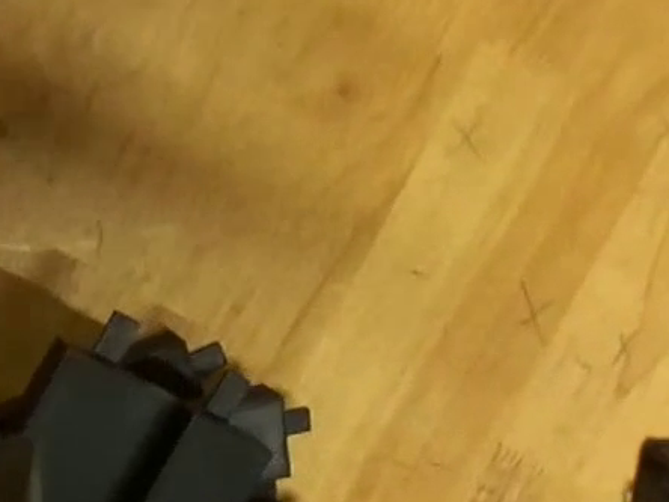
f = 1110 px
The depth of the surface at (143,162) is 32.0 cm.
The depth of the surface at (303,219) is 34.5 cm.
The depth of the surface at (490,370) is 38.3 cm.
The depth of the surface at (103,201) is 31.7 cm.
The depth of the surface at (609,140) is 38.6 cm.
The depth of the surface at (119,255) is 32.2 cm.
